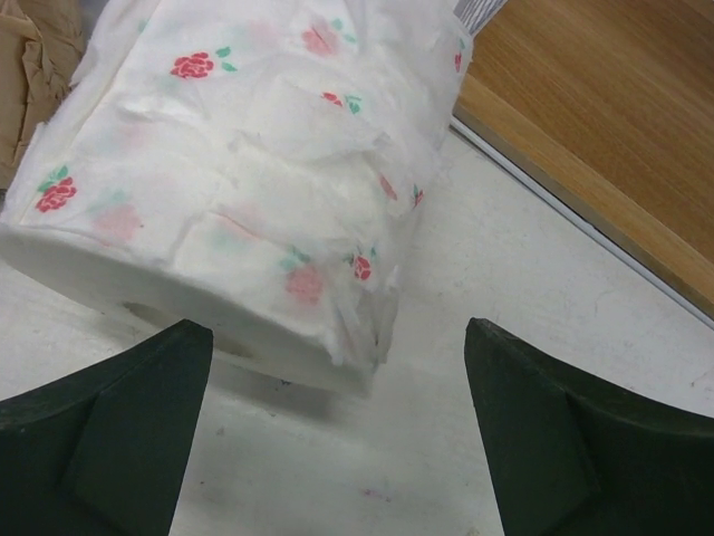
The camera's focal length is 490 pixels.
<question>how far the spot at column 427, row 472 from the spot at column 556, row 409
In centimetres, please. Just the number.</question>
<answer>12</answer>
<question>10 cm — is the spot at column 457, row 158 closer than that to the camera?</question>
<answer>no</answer>
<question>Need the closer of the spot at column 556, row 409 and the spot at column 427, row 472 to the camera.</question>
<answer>spot at column 556, row 409</answer>
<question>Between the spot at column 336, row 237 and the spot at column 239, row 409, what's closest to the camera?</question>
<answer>spot at column 336, row 237</answer>
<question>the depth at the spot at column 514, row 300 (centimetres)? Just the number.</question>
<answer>22</answer>
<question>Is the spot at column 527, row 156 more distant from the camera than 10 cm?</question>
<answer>yes</answer>
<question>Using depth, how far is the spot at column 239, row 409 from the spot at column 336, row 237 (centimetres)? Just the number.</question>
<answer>11</answer>
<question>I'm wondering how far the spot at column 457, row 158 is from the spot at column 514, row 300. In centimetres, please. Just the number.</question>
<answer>8</answer>
